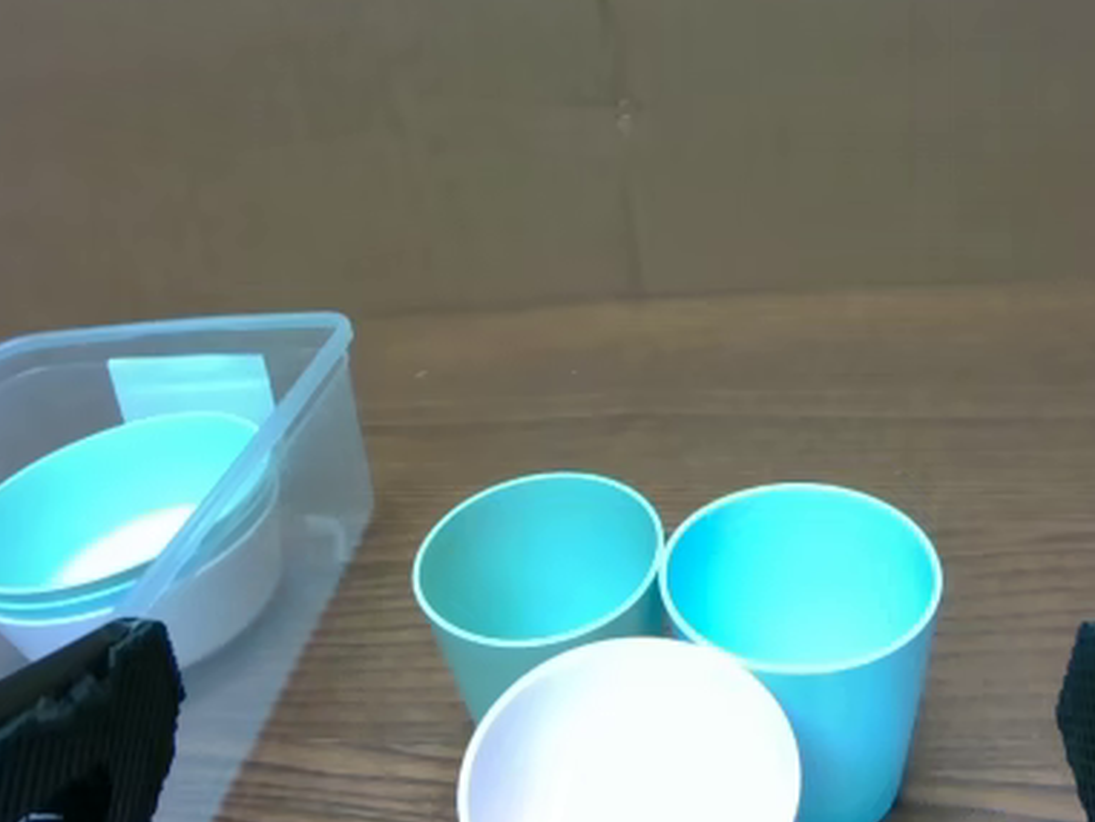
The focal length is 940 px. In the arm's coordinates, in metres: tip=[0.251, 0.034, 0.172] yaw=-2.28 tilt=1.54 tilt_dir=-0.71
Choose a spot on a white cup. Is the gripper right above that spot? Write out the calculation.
White cup: at (630, 751)
Where the gripper would land: below the picture
Error right in the picture ~ -0.008 m
Error up in the picture ~ 0.086 m
Picture right, in the arm's axes = (cos(yaw), sin(yaw)) = (cos(-2.28), sin(-2.28)) = (-0.651, -0.759)
Picture up, in the arm's axes = (-sin(yaw), cos(yaw)) = (0.759, -0.651)
Move = error right * picture right + error up * picture up = -0.008 * (-0.651, -0.759) + 0.086 * (0.759, -0.651) = (0.070, -0.050) m
Goal = tip + move = (0.251, 0.034) + (0.070, -0.050) = (0.321, -0.016) m
Distance to move = sqrt(0.070**2 + (-0.050)**2) = 0.086 m
Lined up (within 0.02 m)? 0.086 >= 0.02, so no
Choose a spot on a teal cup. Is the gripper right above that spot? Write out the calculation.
Teal cup: at (803, 564)
Where the gripper would land: below the picture
Error right in the picture ~ 0.046 m
Error up in the picture ~ 0.162 m
Picture right, in the arm's axes = (cos(yaw), sin(yaw)) = (cos(-2.28), sin(-2.28)) = (-0.651, -0.759)
Picture up, in the arm's axes = (-sin(yaw), cos(yaw)) = (0.759, -0.651)
Move = error right * picture right + error up * picture up = 0.046 * (-0.651, -0.759) + 0.162 * (0.759, -0.651) = (0.093, -0.140) m
Goal = tip + move = (0.251, 0.034) + (0.093, -0.140) = (0.344, -0.106) m
Distance to move = sqrt(0.093**2 + (-0.140)**2) = 0.168 m
Lined up (within 0.02 m)? 0.168 >= 0.02, so no
